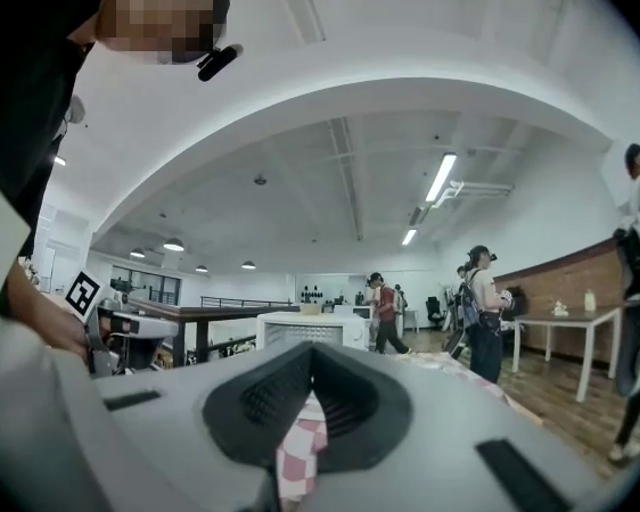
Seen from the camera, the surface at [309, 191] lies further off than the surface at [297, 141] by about 1.31 metres.
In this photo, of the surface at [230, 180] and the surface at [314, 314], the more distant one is the surface at [230, 180].
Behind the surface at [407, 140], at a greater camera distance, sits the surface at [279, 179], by 1.05 metres.
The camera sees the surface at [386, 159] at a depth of 2.78 metres.
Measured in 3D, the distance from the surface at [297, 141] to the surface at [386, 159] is 1.58 metres.
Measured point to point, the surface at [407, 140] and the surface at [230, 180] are 3.44 metres apart.
